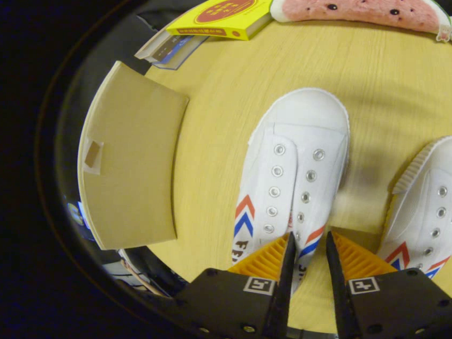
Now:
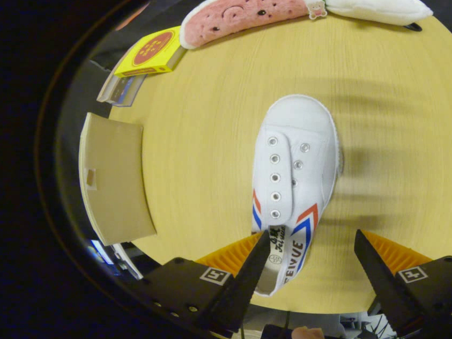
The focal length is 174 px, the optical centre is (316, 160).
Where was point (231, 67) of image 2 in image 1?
[350, 60]
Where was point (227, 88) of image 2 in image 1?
[347, 85]
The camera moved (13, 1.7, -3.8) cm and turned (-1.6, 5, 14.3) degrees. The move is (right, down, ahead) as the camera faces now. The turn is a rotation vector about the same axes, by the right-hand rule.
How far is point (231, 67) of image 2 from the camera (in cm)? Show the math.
In image 1: (350, 60)
Lens distortion: too large to triangulate
Depth by eye ≈ 22.1 cm
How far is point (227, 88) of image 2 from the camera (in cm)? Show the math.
In image 1: (347, 85)
Lens distortion: too large to triangulate
Depth by eye ≈ 21.7 cm
